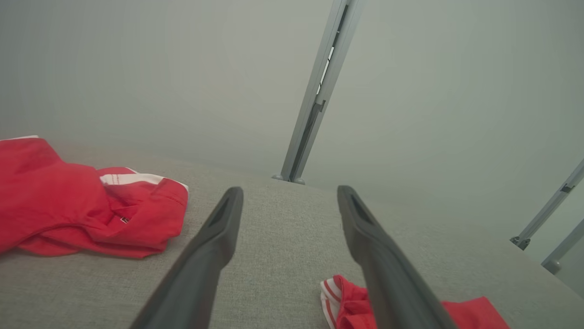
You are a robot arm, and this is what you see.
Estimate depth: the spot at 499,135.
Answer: 0.760 meters.
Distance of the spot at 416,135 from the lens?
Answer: 0.752 meters.
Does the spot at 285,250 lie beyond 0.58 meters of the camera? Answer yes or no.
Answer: No.
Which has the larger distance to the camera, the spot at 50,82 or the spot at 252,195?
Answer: The spot at 50,82.
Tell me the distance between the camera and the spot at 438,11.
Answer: 0.613 meters.
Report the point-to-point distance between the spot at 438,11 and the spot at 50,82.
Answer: 1.036 meters.
